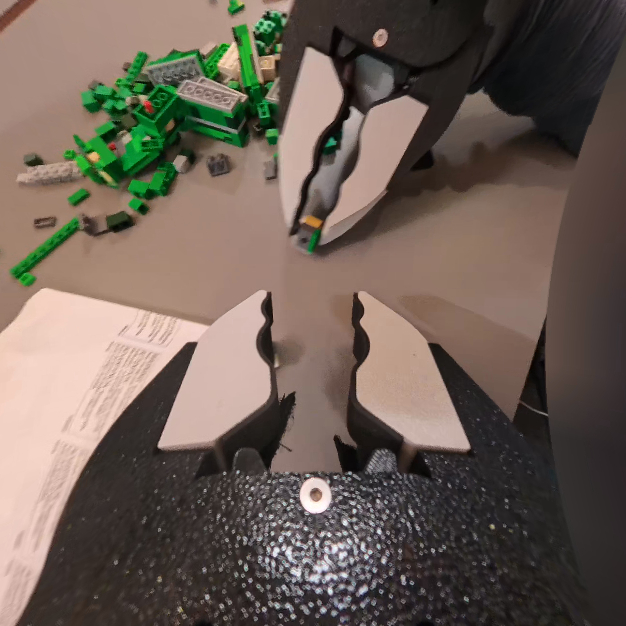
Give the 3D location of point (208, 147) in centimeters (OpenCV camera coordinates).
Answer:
(-9.1, -14.4, 22.8)

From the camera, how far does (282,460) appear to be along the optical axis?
0.162 m

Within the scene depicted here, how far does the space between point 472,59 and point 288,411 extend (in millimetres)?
204

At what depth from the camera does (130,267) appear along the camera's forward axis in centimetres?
20.1

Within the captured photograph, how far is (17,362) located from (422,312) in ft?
0.871

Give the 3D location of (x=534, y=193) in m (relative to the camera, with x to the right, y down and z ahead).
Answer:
(0.172, -0.093, 0.203)

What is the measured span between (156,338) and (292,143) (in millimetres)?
146

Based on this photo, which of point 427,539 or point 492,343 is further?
point 492,343

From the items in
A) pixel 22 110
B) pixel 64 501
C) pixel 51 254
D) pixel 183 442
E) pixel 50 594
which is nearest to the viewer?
pixel 50 594

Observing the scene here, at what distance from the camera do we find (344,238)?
20.0 cm

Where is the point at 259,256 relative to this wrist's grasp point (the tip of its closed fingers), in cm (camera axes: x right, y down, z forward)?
(-4.1, -3.4, 5.5)

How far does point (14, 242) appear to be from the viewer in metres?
0.210

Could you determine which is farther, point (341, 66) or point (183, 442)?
point (341, 66)

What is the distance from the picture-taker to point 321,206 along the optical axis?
20.8cm

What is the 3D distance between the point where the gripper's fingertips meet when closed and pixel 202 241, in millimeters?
115

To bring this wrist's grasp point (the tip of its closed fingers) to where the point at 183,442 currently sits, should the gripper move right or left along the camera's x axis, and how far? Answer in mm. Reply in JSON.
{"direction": "left", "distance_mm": 31}

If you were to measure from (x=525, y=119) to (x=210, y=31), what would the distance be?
0.311m

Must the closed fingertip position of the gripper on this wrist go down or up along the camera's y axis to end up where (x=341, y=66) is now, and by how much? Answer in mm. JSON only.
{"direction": "up", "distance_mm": 126}

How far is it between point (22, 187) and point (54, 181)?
0.029m

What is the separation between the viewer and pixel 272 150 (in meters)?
0.224

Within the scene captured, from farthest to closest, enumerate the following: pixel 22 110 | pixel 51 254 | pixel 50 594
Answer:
1. pixel 22 110
2. pixel 51 254
3. pixel 50 594

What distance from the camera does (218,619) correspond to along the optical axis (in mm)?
37

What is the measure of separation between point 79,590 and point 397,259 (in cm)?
20.0

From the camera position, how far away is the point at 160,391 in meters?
0.075

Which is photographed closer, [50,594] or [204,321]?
[50,594]

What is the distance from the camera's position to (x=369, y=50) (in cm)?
12.8

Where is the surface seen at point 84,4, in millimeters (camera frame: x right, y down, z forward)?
(-249, -337, 286)
